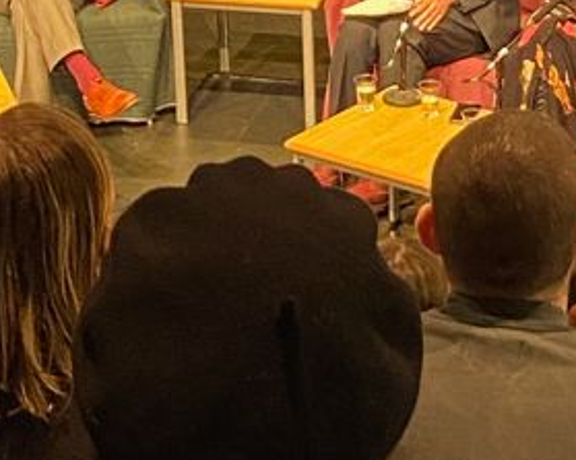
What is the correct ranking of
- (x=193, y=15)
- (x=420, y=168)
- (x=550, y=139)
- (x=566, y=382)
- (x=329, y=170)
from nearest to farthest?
(x=566, y=382)
(x=550, y=139)
(x=420, y=168)
(x=329, y=170)
(x=193, y=15)

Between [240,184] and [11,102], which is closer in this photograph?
[240,184]

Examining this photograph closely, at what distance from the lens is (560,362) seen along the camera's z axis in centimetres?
247

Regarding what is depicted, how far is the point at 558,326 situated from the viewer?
2578mm

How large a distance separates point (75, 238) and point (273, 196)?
1.12 m

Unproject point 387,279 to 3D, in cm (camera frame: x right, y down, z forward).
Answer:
(8, 4, 155)

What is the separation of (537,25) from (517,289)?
136 inches

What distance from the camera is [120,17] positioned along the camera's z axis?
6639 millimetres

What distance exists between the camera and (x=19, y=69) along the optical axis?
653cm

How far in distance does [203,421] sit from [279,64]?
5782mm

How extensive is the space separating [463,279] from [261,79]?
4.44 metres

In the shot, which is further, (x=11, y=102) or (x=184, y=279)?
(x=11, y=102)

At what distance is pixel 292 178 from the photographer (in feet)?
5.28

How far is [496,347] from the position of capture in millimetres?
2502

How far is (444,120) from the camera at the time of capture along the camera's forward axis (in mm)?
5604

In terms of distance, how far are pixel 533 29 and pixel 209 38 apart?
176 cm

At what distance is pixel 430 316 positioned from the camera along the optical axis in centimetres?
259

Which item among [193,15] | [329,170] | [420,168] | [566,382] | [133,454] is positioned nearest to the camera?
[133,454]

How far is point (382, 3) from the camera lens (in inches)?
243

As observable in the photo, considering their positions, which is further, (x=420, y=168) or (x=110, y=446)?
(x=420, y=168)

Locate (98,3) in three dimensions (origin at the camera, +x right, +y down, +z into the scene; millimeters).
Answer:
(-627, -750, 6689)

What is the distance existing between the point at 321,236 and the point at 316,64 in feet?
18.8

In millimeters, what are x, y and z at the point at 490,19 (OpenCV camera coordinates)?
(619, -644, 6187)
